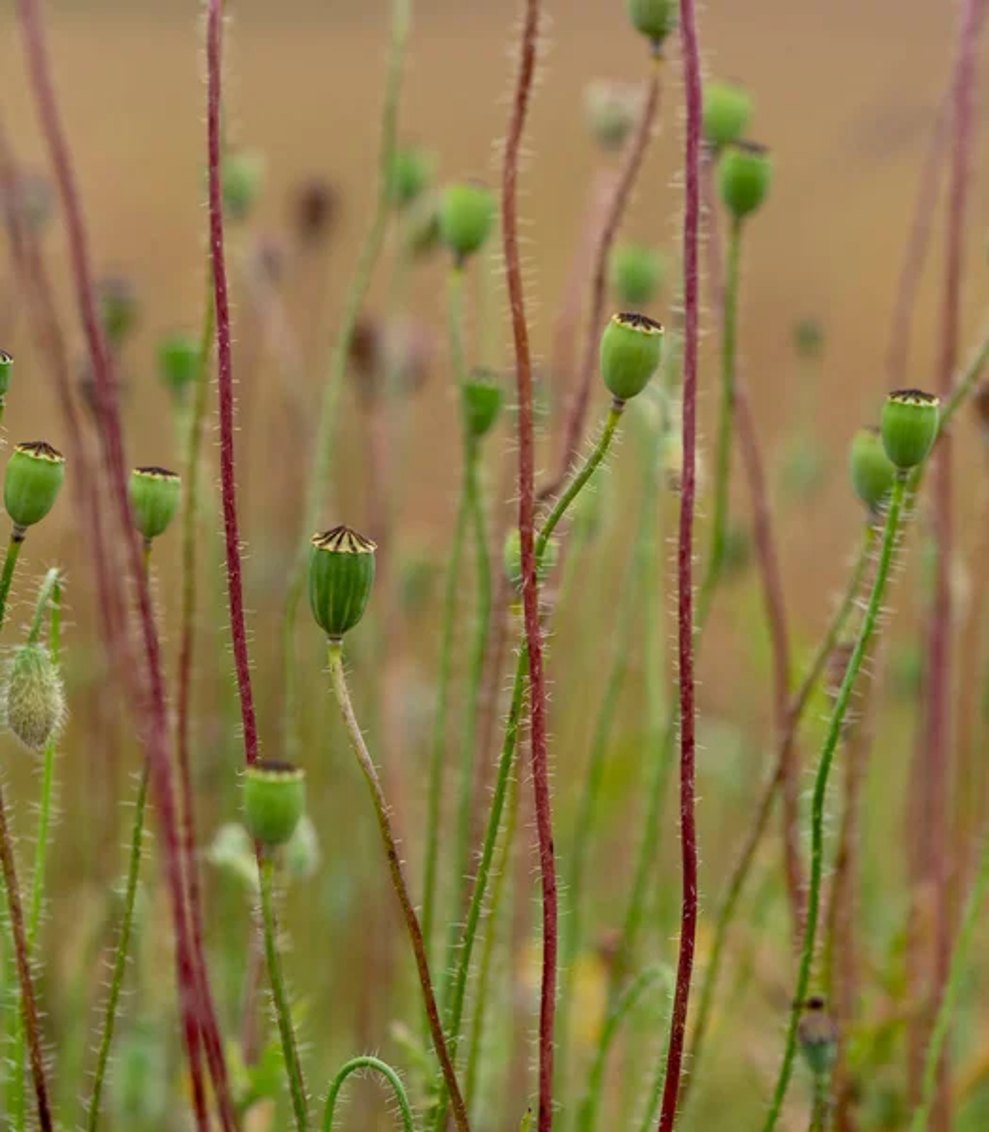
Input: distance the red stem at x=601, y=282 and the curved stem at x=821, y=797
Give it in inches. Round it.
Output: 5 inches
Input: distance the thin stalk at x=767, y=800 and the green stem at x=512, y=742
Give it in inches. Round it.
Output: 3 inches
Input: please estimate depth for the green seed pod at x=340, y=580
Give it in inches. Round it.
Output: I'd estimate 15 inches.
Input: Do you think the red stem at x=601, y=282 or the green stem at x=512, y=742 is closer to the camera?
Output: That's the green stem.
Input: Guess how far the curved stem at x=821, y=797 is from the lens. Give it in inches. Round it.
Output: Estimated at 16 inches.
